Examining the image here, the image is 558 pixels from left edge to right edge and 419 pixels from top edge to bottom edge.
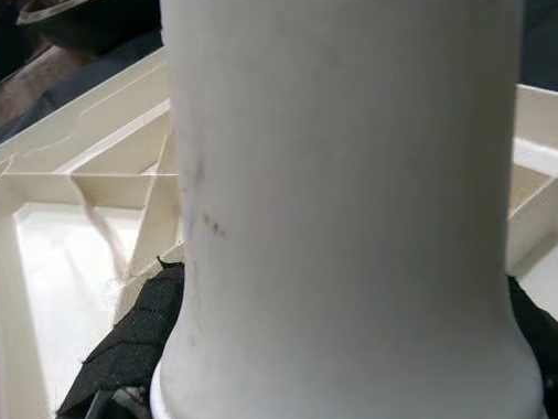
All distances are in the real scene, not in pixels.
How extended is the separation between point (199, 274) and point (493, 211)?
1.67 inches

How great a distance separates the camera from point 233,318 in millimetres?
60

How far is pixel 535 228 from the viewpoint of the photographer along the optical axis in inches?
6.41

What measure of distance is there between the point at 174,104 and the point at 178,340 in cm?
3.5

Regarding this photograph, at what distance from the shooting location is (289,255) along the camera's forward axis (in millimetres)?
61

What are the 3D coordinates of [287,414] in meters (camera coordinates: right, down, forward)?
(0.001, 0.026, 0.056)

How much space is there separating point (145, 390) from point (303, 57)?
49 millimetres

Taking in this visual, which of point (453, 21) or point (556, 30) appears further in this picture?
point (556, 30)

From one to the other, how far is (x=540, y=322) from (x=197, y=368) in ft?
0.178

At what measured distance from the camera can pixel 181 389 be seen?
0.200ft

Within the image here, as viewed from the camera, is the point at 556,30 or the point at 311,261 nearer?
the point at 311,261

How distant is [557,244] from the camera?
0.160m

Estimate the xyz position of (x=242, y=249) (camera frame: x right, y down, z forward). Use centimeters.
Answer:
(-0.5, 0.6, 6.2)

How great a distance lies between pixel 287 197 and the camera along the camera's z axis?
6.0cm

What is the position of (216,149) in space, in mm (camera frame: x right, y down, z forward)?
(-9, -8, 63)

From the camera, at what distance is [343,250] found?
0.060m

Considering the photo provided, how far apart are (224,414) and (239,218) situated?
0.026 metres

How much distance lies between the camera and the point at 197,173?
66 millimetres

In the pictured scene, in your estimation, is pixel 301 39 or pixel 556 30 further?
pixel 556 30

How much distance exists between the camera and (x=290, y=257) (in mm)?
61
